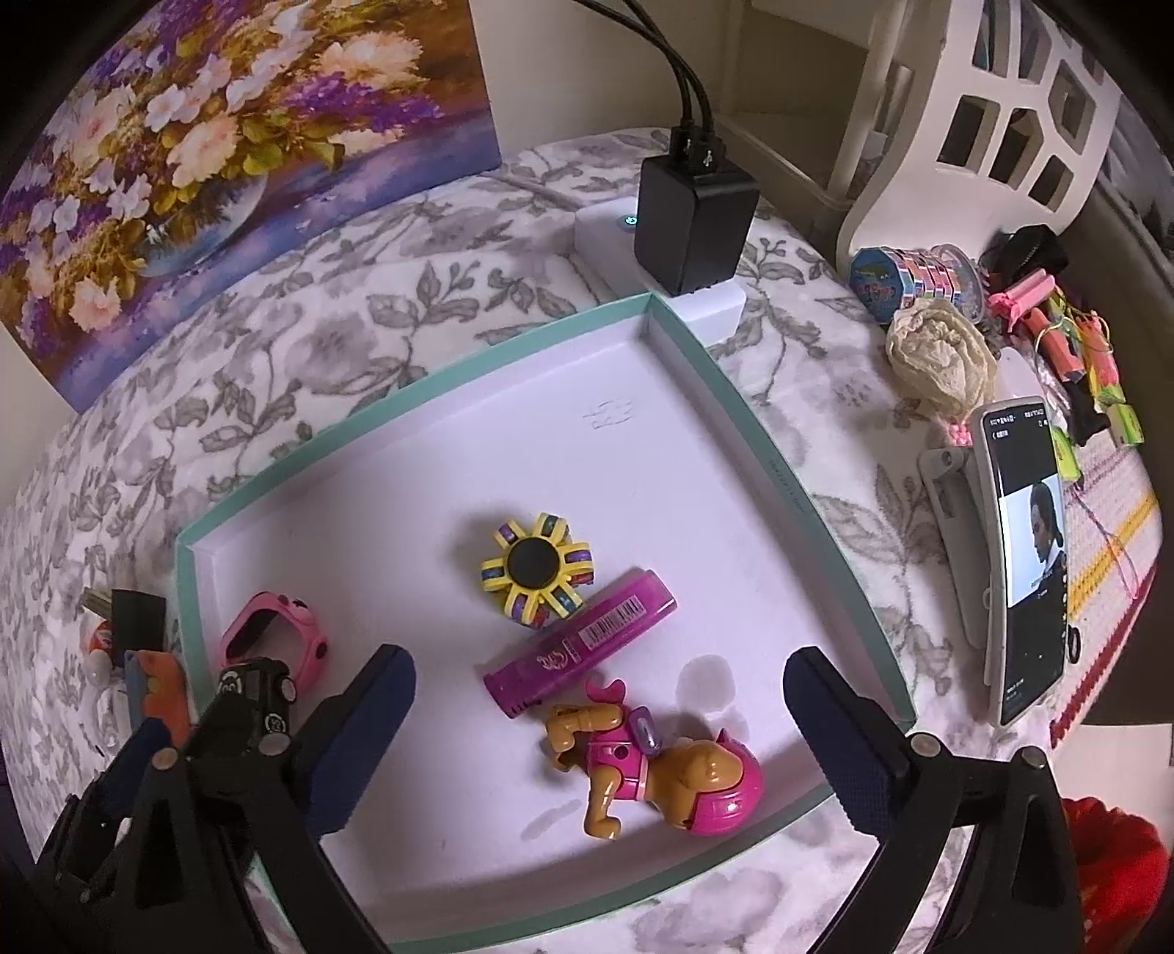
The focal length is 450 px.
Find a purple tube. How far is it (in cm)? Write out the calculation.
Location: (578, 643)
Edge pixels: (494, 701), (663, 582)
Apparent span = √((663 - 494)² + (701 - 582)²) = 207 px
Actual span ≈ 8.2 cm
Distance from the camera = focal length · actual span / apparent span = 450 · 8.2 / 207 = 17.8 cm
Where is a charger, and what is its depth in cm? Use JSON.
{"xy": [694, 221], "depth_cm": 15.7}
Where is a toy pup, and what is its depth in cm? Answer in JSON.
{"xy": [653, 770], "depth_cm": 13.8}
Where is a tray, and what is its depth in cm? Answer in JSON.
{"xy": [807, 514], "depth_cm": 17.1}
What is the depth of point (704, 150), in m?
0.13
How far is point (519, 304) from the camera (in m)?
0.24
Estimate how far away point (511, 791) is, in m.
0.16
